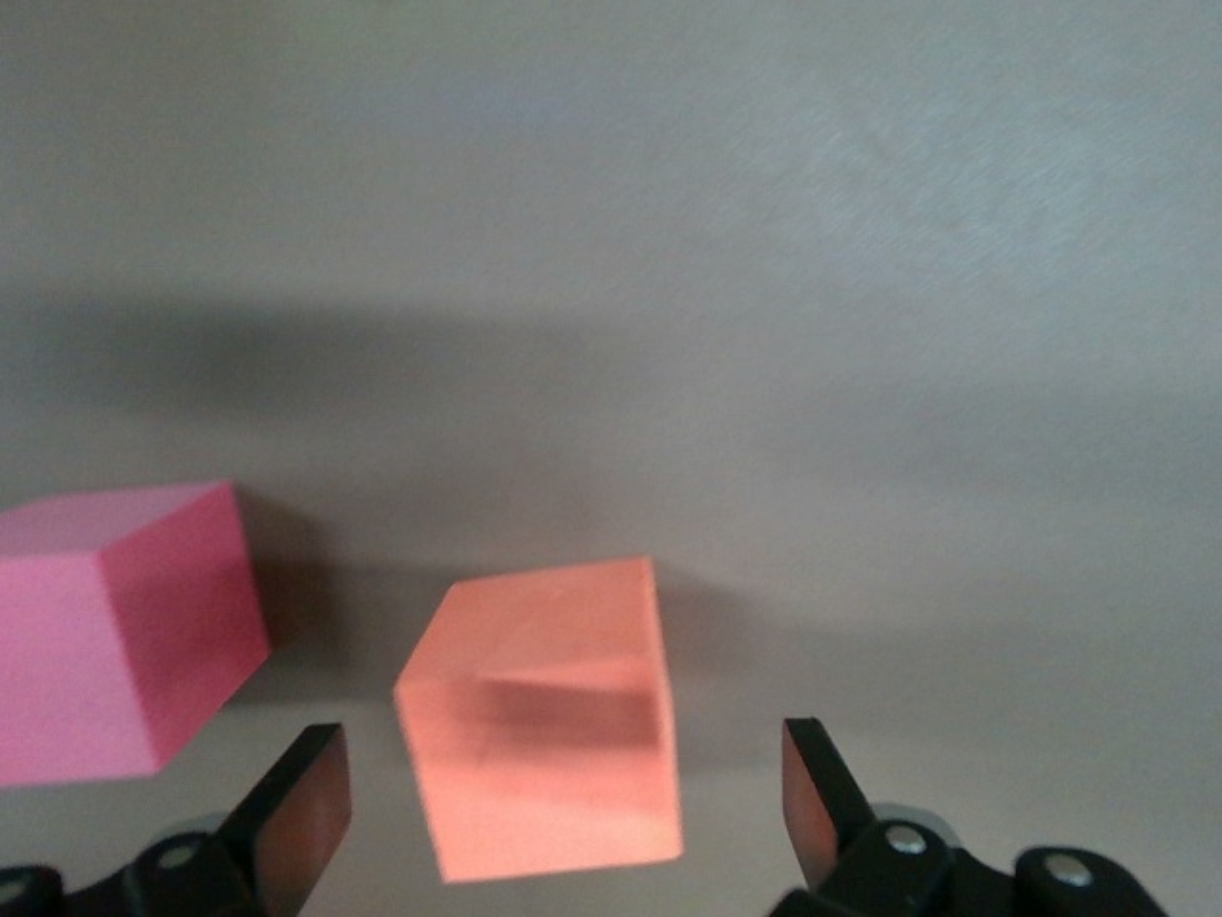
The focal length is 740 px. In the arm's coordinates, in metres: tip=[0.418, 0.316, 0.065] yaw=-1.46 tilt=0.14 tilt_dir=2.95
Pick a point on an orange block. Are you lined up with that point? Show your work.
Orange block: at (545, 734)
Spot straight below the gripper: (568, 717)
Offset right in the image: about -0.006 m
Offset up in the image: about -0.004 m
Image right, in the arm's axes = (cos(yaw), sin(yaw)) = (cos(-1.46), sin(-1.46)) = (0.111, -0.994)
Image up, in the arm's axes = (-sin(yaw), cos(yaw)) = (0.994, 0.111)
Move = offset right * image right + offset up * image up = -0.006 * (0.111, -0.994) + (-0.004) * (0.994, 0.111) = (-0.005, 0.006) m
Goal = tip + move = (0.418, 0.316) + (-0.005, 0.006) = (0.413, 0.322) m
Length of the move = sqrt((-0.005)^2 + 0.006^2) = 0.008 m
Lined up (within 0.02 m)? 0.008 < 0.02, so yes
